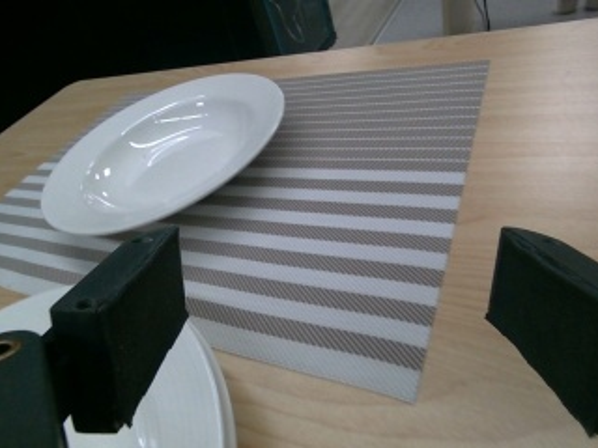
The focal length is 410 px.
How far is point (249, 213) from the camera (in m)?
0.291
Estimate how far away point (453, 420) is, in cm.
16.3
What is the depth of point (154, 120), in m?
0.392
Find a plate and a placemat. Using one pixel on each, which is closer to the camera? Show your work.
Plate: pixel (165, 152), depth ≈ 38.2 cm
Placemat: pixel (316, 239), depth ≈ 25.4 cm
Compare the depths: 25.4 < 38.2
Answer: placemat
